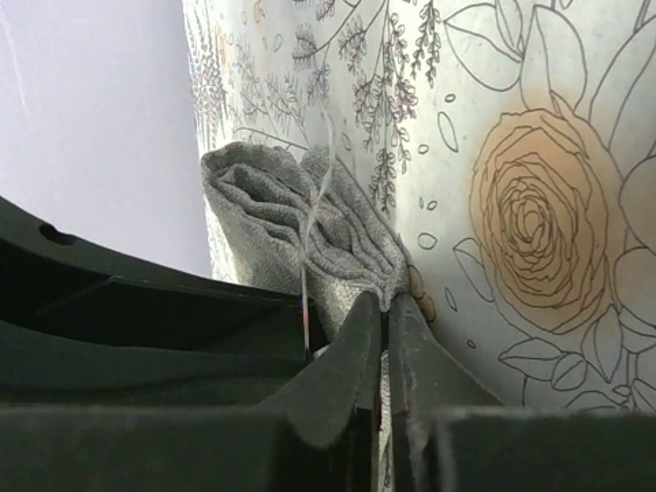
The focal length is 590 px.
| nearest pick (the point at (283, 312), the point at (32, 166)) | the point at (283, 312) |
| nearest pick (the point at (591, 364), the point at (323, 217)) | the point at (591, 364) |
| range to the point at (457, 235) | 123 millimetres |
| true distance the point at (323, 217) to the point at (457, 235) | 52 millimetres |
